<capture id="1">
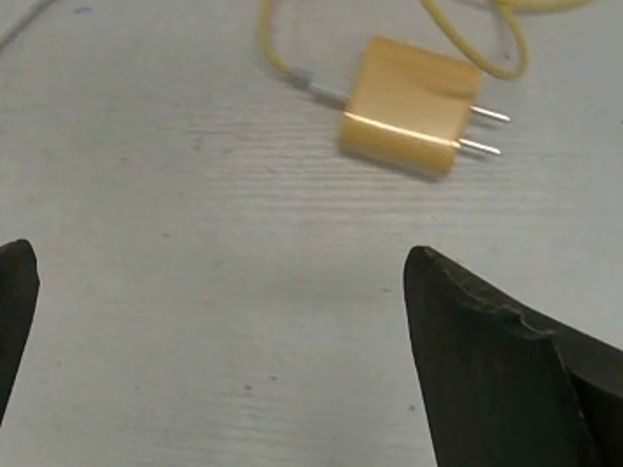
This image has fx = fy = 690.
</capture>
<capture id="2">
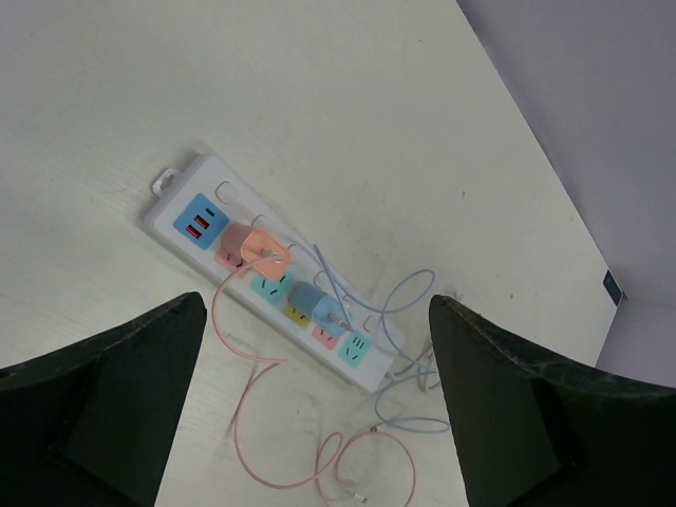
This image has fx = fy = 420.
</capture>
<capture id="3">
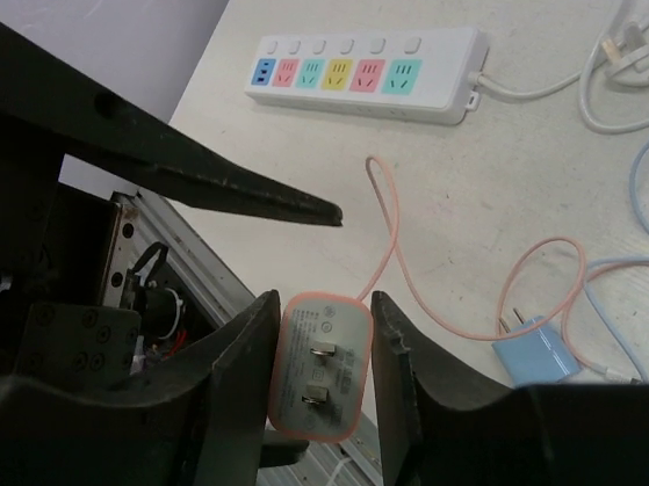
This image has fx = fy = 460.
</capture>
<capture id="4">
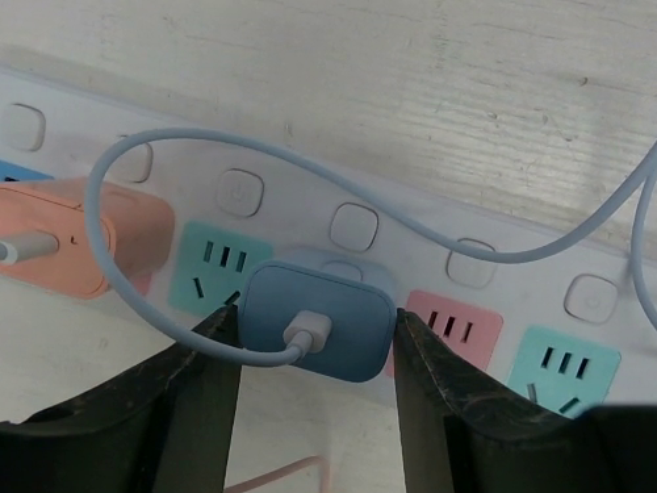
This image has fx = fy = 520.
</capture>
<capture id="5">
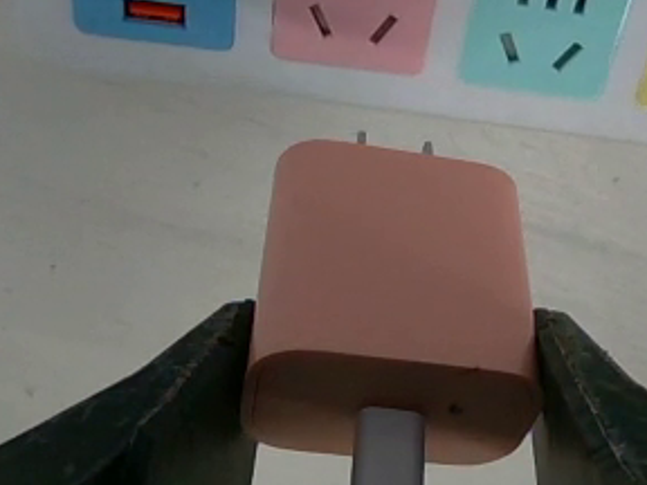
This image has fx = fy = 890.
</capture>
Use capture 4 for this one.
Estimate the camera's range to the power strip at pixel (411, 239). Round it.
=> 0.17 metres
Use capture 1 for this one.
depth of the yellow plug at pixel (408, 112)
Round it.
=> 0.24 metres
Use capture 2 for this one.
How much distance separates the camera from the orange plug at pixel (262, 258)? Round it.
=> 0.31 metres
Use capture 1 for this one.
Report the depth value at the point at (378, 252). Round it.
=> 0.27 metres
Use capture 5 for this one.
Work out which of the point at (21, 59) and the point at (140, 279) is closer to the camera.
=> the point at (21, 59)
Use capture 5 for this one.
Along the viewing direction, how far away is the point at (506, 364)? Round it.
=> 0.12 metres
